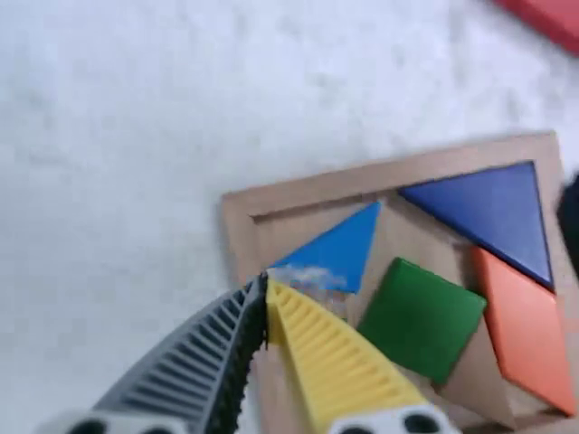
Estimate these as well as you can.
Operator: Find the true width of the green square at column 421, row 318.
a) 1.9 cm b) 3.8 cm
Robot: b)
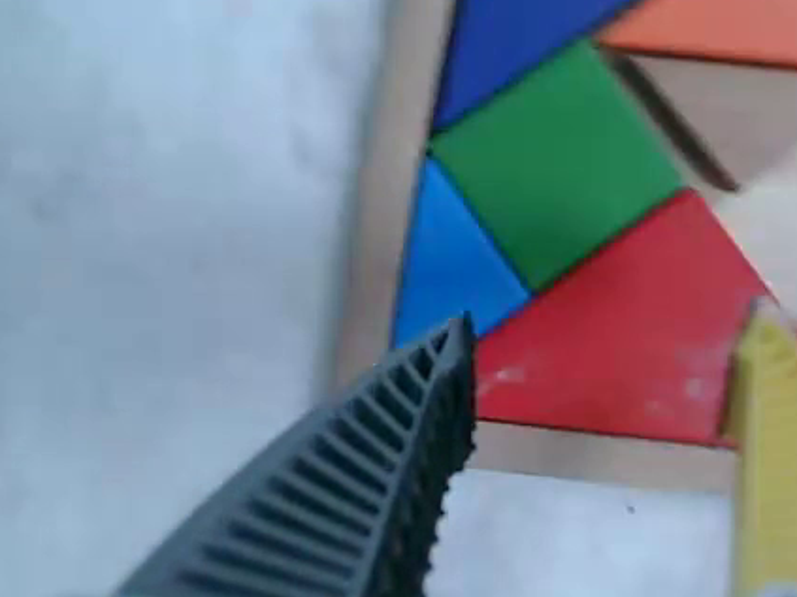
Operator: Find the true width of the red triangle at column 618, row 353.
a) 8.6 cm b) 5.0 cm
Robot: b)
